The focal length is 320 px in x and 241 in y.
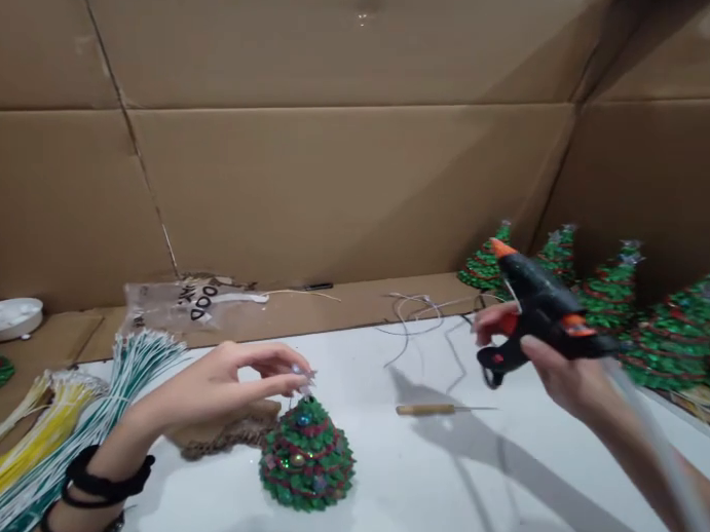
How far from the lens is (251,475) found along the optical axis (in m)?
0.331

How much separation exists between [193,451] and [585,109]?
2.923ft

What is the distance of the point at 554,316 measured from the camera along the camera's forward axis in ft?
0.795

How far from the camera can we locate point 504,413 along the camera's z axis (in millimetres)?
456

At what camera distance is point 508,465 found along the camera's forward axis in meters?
0.392

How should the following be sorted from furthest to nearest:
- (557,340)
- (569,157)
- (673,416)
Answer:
(569,157) > (673,416) > (557,340)

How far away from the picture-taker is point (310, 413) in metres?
0.259

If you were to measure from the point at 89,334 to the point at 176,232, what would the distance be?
28.1cm

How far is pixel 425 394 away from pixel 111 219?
1.966 feet

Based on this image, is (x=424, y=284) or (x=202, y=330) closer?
(x=202, y=330)

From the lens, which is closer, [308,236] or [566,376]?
[566,376]

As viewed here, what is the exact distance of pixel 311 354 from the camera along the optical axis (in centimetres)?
52.2

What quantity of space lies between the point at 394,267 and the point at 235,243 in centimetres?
36.5

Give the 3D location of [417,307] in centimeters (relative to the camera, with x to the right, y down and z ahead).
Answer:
(11.4, 10.7, 66.1)

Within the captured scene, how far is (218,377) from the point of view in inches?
8.68

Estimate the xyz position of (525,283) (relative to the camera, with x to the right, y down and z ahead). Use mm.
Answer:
(117, 17, 257)

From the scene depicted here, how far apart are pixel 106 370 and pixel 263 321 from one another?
26.3 centimetres

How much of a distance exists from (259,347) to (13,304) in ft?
1.911

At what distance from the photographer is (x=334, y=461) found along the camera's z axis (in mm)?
293

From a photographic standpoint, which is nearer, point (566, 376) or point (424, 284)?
point (566, 376)

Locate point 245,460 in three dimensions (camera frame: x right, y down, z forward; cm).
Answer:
(-12.3, 29.0, 34.4)

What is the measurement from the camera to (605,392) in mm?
244

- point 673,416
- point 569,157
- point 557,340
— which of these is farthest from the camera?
point 569,157
